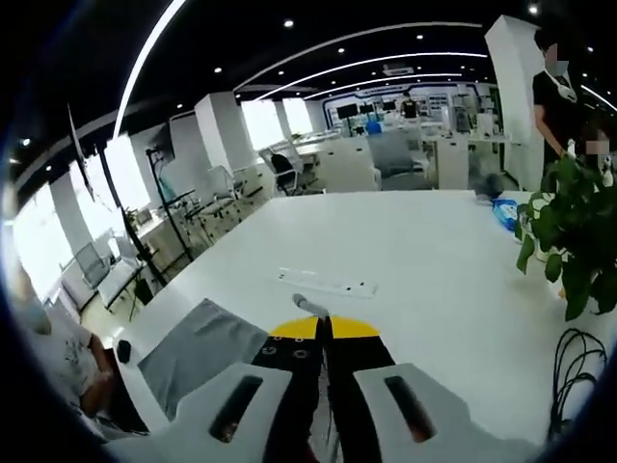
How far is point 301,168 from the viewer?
2731mm

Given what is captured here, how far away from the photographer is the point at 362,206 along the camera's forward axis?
827 mm

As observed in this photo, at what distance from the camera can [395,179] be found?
6.621ft

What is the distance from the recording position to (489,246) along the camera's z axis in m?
0.422

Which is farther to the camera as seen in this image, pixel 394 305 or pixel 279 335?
pixel 394 305

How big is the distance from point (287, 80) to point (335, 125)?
2.031m

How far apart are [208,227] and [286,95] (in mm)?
4932

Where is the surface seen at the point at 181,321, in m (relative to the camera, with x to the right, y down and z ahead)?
(-0.403, 0.284, 0.452)

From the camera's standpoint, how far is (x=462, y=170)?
194.0 cm

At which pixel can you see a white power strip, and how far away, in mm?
[328, 283], 496 mm

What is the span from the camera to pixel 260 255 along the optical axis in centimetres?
68.8

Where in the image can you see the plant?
[569, 231]

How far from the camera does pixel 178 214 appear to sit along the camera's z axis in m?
1.957

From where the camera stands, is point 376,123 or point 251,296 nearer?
point 251,296

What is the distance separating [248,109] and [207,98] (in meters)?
1.698

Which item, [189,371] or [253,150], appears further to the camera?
[253,150]

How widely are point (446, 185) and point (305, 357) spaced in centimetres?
268.0

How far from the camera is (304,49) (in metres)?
2.854

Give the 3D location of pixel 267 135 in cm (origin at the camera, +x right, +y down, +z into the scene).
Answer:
(-151.1, -266.0, 551.1)
